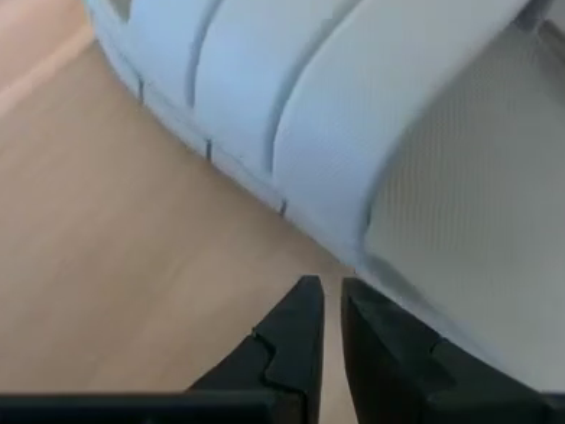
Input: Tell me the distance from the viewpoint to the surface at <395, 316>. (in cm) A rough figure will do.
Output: 8 cm
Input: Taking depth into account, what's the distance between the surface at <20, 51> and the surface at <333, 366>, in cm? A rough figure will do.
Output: 26 cm
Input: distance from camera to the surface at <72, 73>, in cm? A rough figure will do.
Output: 28 cm
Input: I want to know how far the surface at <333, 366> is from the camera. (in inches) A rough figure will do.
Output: 10 in
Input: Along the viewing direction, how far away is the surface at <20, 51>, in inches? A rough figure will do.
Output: 11 in
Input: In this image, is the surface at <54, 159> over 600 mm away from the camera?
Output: no
